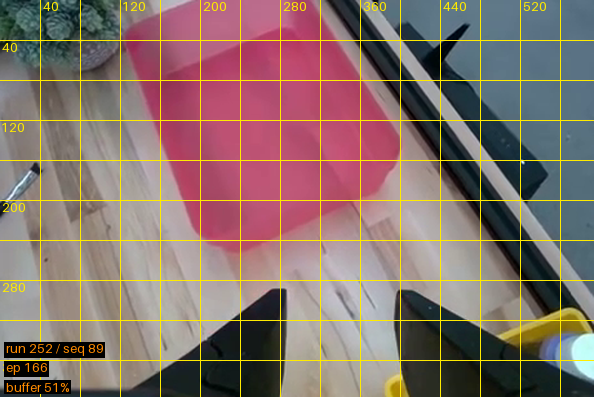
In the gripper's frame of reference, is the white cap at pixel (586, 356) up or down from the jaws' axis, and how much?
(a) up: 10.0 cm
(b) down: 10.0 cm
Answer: (b) down: 10.0 cm
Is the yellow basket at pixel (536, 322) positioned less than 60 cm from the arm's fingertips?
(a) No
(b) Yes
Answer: (b) Yes
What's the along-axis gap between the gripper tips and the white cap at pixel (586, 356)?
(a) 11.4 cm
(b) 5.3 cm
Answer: (a) 11.4 cm
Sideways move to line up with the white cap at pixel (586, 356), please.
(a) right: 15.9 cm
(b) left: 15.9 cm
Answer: (a) right: 15.9 cm
